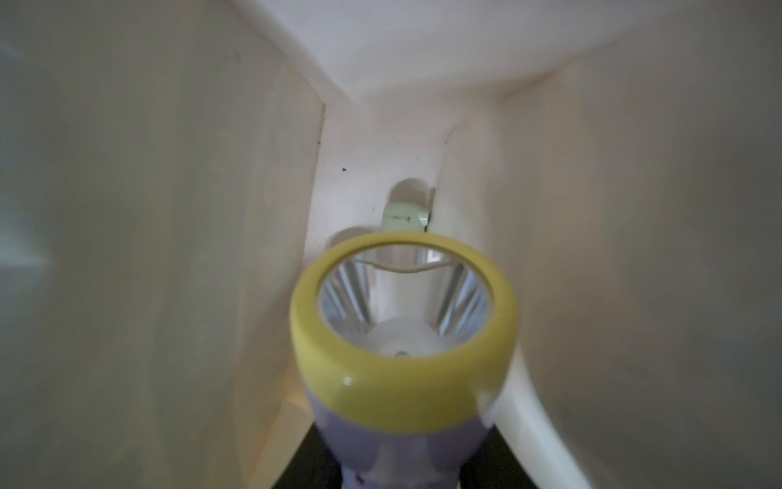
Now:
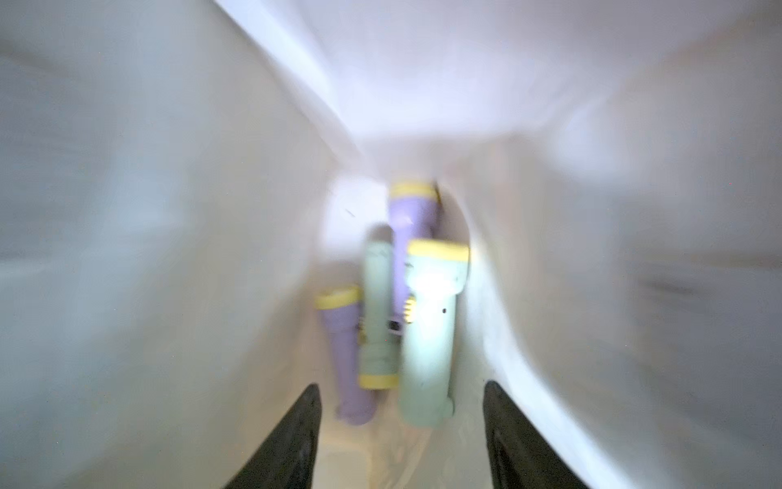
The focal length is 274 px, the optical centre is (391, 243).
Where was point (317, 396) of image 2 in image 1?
moved
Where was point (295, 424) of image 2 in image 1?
on the gripper
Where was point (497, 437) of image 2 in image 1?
on the gripper
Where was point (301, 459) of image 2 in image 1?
on the gripper
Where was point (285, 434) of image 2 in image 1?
on the gripper
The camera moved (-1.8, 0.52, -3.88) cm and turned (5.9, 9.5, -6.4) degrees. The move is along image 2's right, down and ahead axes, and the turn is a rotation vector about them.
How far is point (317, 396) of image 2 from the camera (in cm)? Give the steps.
Match in image 1: it moved, so can't triangulate
Estimated depth ≈ 9.7 cm
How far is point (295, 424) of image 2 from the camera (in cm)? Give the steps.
Match in image 1: it moves with the camera, so can't triangulate
Estimated depth ≈ 7.8 cm
